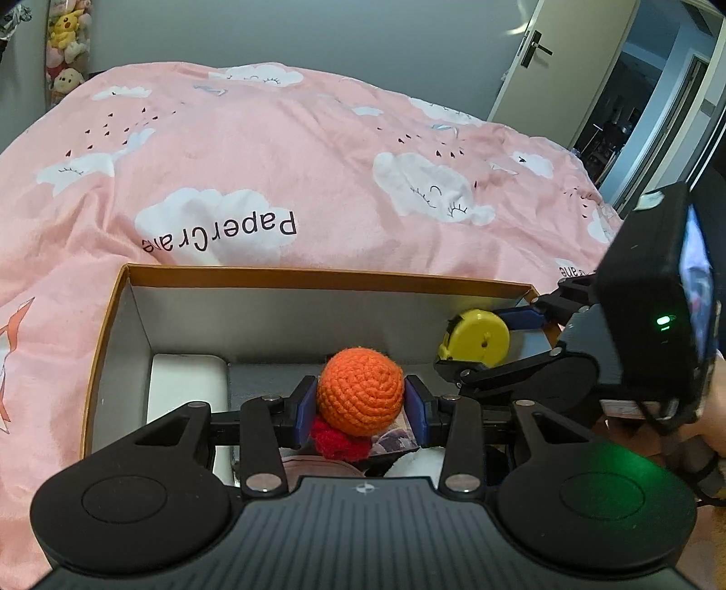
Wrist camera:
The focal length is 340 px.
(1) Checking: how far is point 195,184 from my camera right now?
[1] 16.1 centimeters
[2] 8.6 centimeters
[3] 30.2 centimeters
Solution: 3
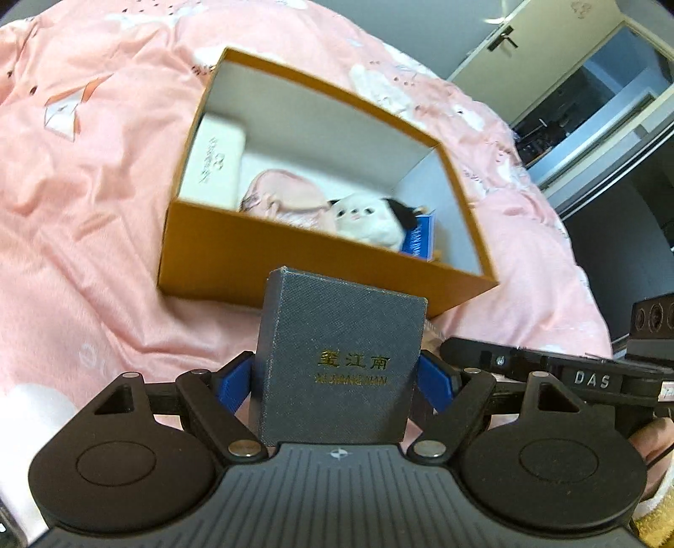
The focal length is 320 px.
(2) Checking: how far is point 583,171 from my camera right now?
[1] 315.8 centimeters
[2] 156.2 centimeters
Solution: 2
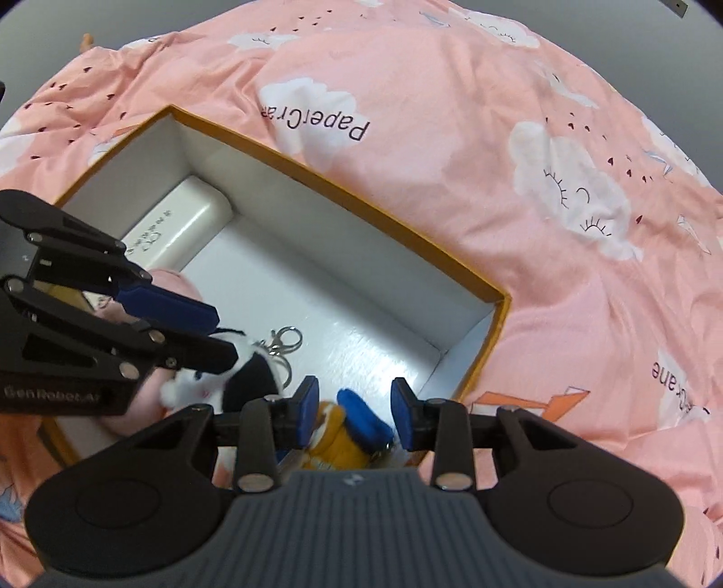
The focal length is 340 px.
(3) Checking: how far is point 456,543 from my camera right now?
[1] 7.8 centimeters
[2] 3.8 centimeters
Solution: 2
